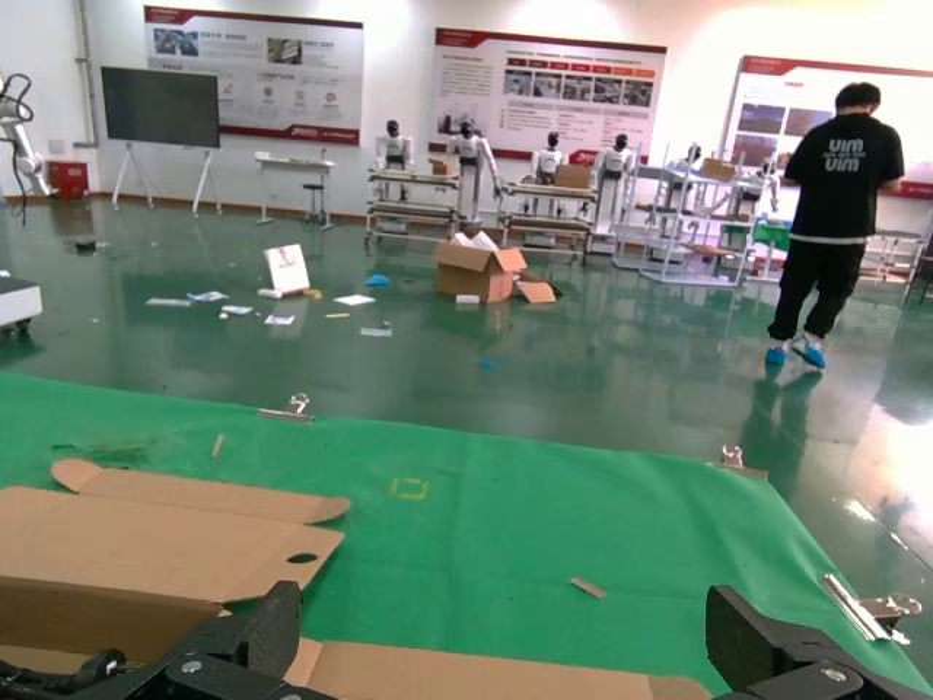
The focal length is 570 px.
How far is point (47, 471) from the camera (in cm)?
59.3
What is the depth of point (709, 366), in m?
3.27
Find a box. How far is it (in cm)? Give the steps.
Location: (468, 270)
Endpoints: (437, 269), (513, 277)
Size in pixels = √((513 − 437)² + (277 − 269)²) = 76 px
Physical size ≈ 58.5 cm
Depth = focal length × physical size / size in pixels = 570 × 58.5 / 76 = 438.8 cm
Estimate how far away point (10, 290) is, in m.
2.71
